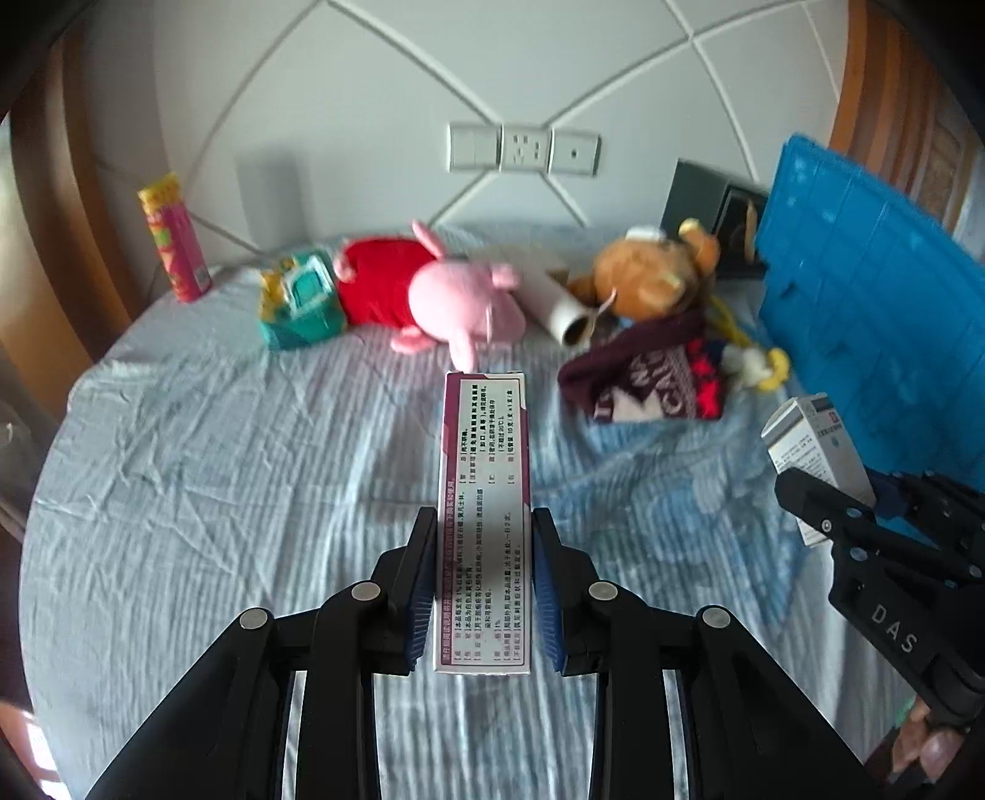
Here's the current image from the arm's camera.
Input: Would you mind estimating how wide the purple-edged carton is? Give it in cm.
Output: 2.6
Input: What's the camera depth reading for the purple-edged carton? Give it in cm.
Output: 10.8
